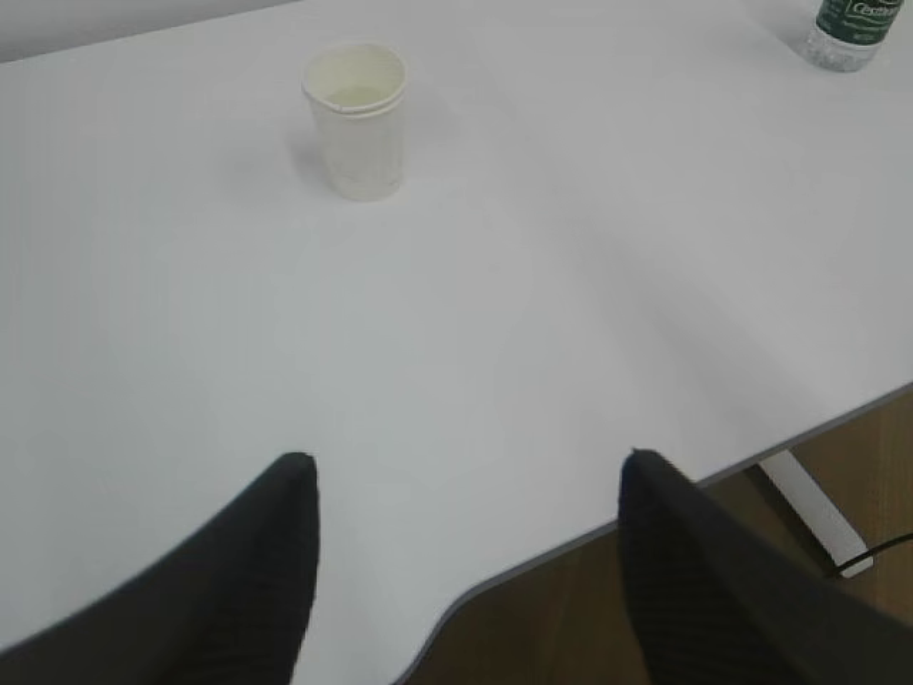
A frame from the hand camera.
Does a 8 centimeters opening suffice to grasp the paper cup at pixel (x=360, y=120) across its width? Yep.
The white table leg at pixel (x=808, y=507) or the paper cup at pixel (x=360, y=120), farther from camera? The white table leg is further away.
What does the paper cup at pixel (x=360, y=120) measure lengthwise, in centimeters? 10.3 centimeters end to end.
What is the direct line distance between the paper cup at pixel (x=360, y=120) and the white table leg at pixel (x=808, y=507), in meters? I get 1.021 meters.
